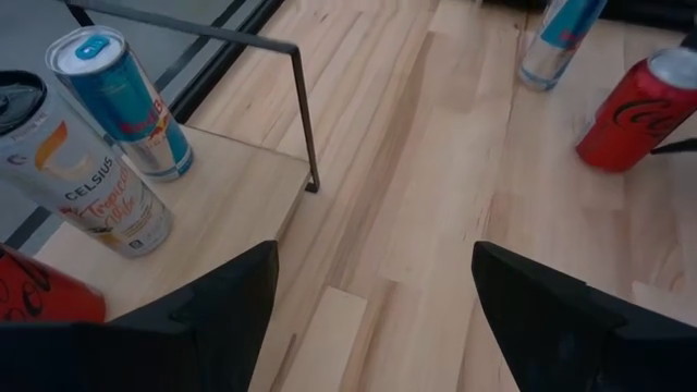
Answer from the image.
**Question:** If I tell someone standing where the camera is to look left of the blue can at 572,15 to find the black lid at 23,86, is that correct advice?
**Answer:** yes

**Question:** If this photo were printed on thin paper and viewed from the printed side, on which side would the black lid be: right or left?
**Answer:** left

**Question:** If the gripper's shell got scuffed by the red can at 649,103, which side, left or right in the camera's view, would the scuff least likely be on?
**Answer:** left

**Question:** Gripper's trailing side when heading for the red can at 649,103, camera view: left or right?
**Answer:** left

**Question:** With x growing to the right, is centre_x minus the blue can at 572,15's x greater than zero?
**Answer:** no

**Question:** Would a stick that only spans the distance from the camera to the black lid be long enough to touch the red can at 649,103 from the camera?
**Answer:** no

